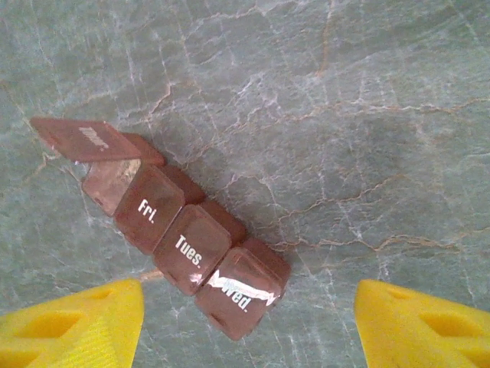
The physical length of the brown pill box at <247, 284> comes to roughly 4.3cm.
